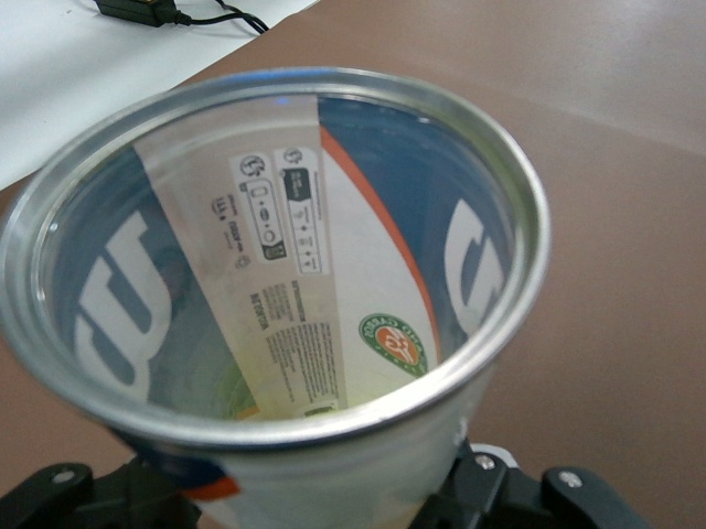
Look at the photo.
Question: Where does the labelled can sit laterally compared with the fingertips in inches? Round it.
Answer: About 1 inch left, I think.

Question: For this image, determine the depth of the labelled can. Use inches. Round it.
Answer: Roughly 7 inches from the viewpoint.

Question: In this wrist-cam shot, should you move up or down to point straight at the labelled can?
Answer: The answer is up.

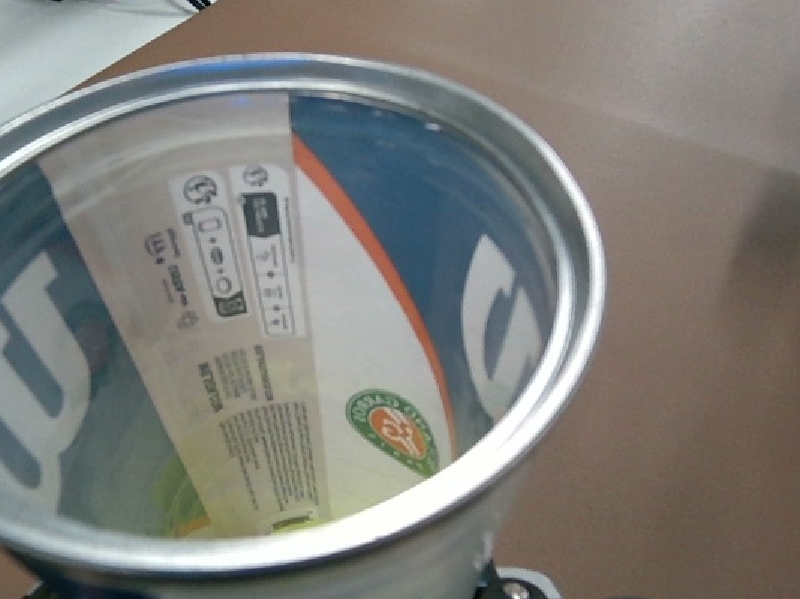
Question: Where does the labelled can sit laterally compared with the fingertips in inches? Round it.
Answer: About 1 inch left, I think.

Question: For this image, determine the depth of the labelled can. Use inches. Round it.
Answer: Roughly 7 inches from the viewpoint.

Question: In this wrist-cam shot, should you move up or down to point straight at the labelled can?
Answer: The answer is up.

